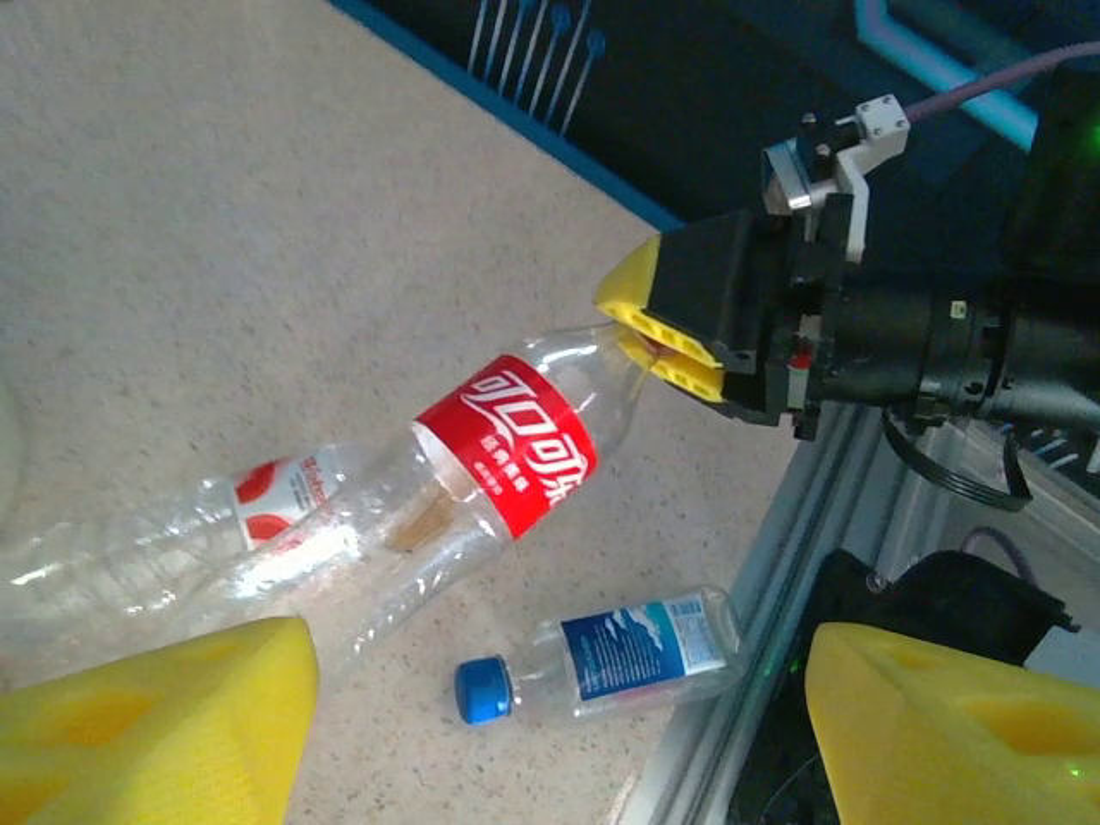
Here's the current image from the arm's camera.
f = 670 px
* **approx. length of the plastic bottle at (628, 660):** 16.0 cm
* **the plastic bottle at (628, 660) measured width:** 4.9 cm
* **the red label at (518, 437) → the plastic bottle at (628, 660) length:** 16.6 cm
